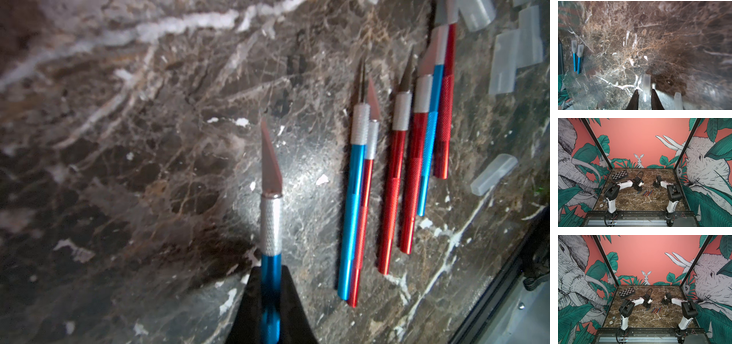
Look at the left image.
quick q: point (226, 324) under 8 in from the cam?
yes

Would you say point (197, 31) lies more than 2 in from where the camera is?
yes

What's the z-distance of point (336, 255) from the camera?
Estimated at 5.0 in.

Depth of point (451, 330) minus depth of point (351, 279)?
By about 3.2 in.

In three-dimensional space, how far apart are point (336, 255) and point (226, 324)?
It's about 3.0 in.

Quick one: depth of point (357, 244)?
4.8 in from the camera.

